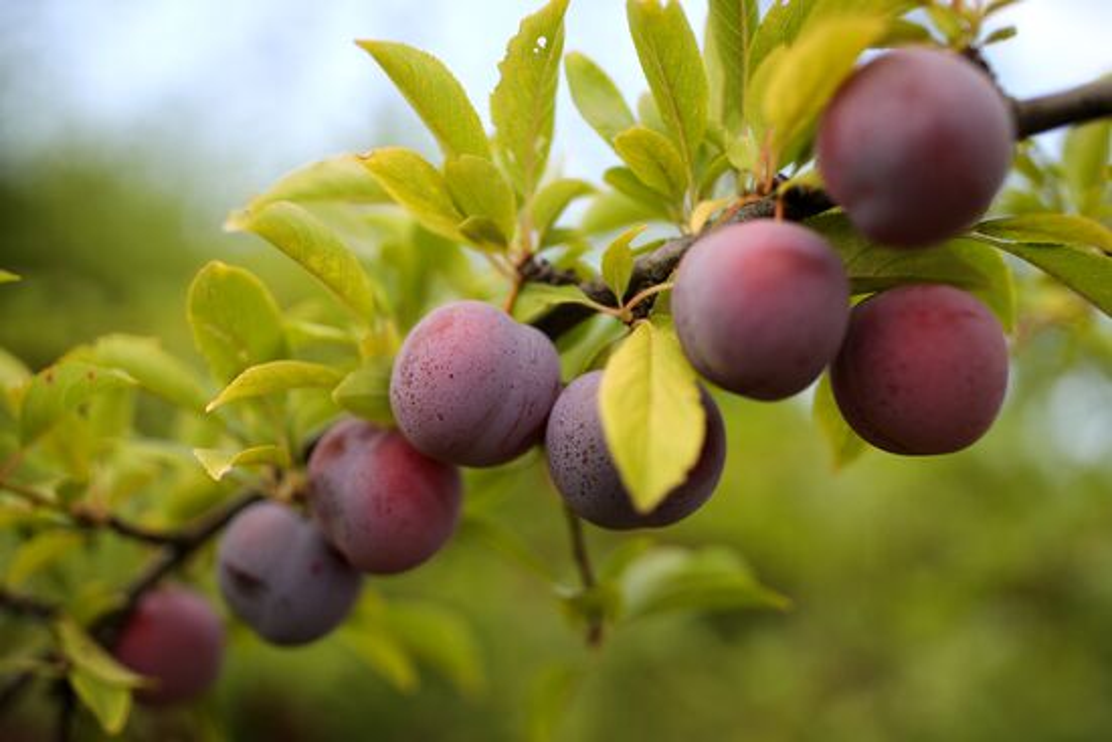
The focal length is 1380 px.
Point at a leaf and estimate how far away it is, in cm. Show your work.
Pixel: (920, 265)
Edges: (807, 225), (1013, 288)
Apparent span = √((1013 - 807)² + (288 - 225)²) = 215 px
Physical span ≈ 5.0 cm
Depth = focal length × physical span / apparent span = 1380 × 5.0 / 215 = 32.1 cm
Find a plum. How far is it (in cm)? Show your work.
Pixel: (601, 474)
Edges: (544, 439), (712, 492)
Apparent span = √((712 - 544)² + (492 - 439)²) = 176 px
Physical span ≈ 4.1 cm
Depth = focal length × physical span / apparent span = 1380 × 4.1 / 176 = 32.1 cm
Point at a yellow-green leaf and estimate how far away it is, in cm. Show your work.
Pixel: (652, 413)
Edges: (647, 322), (656, 506)
Apparent span = √((656 - 647)² + (506 - 322)²) = 184 px
Physical span ≈ 3.8 cm
Depth = focal length × physical span / apparent span = 1380 × 3.8 / 184 = 28.5 cm
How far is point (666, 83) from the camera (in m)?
0.341
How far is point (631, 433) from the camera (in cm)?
27.7
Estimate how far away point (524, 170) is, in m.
0.381
